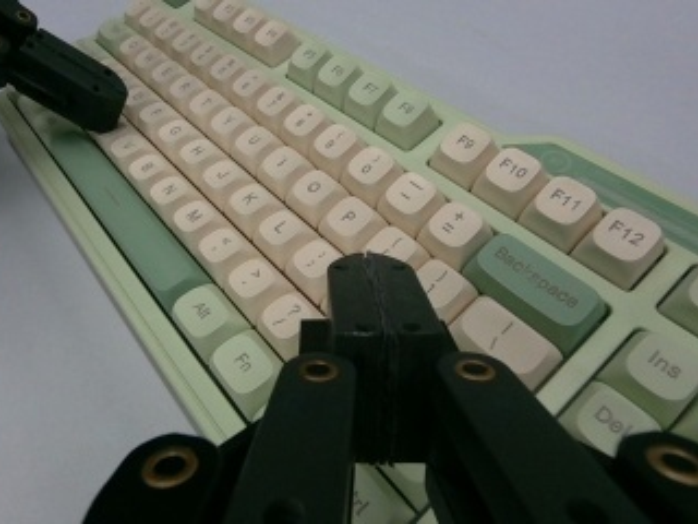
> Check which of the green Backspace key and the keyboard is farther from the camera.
the keyboard
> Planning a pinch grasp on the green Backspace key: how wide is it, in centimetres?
about 1.7 cm
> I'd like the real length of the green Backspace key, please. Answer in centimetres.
about 3.5 cm
